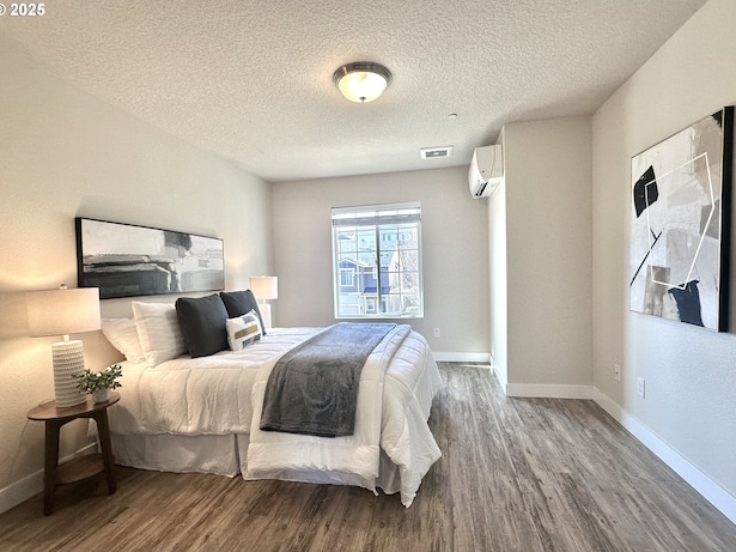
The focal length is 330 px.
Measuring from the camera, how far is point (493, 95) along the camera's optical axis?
2.54 metres

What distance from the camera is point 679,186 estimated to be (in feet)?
6.14

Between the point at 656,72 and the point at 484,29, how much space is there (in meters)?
1.22

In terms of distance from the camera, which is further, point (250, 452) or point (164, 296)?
point (164, 296)

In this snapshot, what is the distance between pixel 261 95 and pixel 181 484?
2655 mm

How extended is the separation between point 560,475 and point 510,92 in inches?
104

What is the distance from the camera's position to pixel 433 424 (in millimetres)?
2661

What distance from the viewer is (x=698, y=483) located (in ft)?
5.79

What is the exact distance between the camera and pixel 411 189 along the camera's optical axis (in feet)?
14.6

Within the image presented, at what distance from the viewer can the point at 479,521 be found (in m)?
1.63

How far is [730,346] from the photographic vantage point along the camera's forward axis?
5.19 ft

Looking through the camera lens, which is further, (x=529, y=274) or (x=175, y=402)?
(x=529, y=274)

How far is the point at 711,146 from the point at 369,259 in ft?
11.5

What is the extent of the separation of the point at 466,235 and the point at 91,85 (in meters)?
3.84

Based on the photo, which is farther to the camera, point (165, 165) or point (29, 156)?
point (165, 165)

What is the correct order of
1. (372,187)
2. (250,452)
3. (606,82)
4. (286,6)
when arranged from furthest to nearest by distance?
(372,187), (606,82), (250,452), (286,6)

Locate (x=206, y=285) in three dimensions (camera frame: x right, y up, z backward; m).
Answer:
(-1.65, -0.10, -3.42)

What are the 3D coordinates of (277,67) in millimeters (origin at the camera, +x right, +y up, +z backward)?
(-578, 1324, -2120)

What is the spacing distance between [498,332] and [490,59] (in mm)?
2616

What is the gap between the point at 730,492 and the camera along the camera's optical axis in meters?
1.58

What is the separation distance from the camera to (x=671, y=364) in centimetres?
199

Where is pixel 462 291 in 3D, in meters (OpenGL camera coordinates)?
(1.25, -0.21, -4.36)

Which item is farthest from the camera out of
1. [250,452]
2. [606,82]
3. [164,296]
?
[164,296]
